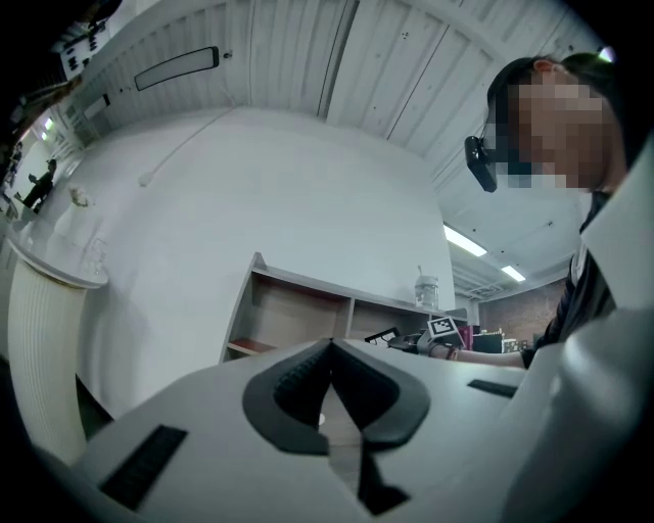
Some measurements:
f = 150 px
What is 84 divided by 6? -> 84 divided by 6 is 14.
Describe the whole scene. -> A wide fisheye view shows a white room with a ribbed white ceiling and a plain white wall. Dark gripper fingers are at the bottom, in front of a grey shelf unit with a clear container on top. A person with a blurred face, wearing a black device on the head, is at the right, and a white fluted column stands at the left.
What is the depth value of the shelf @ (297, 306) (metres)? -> 0.516 metres.
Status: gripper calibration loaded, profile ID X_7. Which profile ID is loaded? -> X_7
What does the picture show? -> It shows a gripper's view of a grey shelf unit against a white wall, with a person on the right.
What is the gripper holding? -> Nothing that can be seen.
